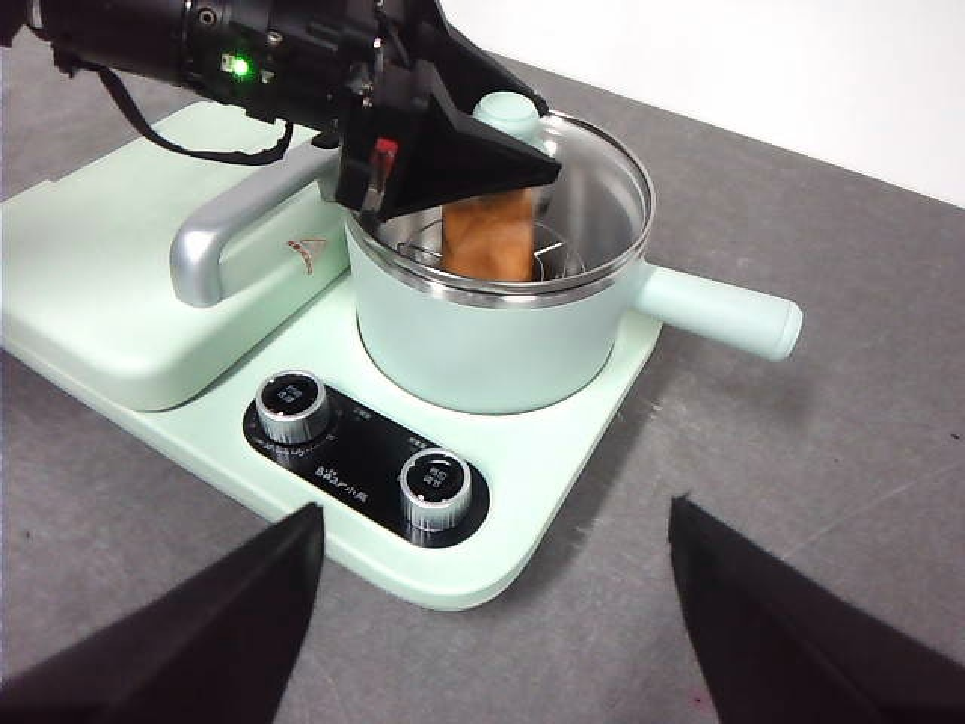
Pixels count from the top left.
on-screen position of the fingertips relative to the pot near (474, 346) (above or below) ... below
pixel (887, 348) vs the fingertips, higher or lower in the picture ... higher
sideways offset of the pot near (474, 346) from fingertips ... 0.01 meters left
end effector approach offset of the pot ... 0.19 meters
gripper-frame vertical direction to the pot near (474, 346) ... down
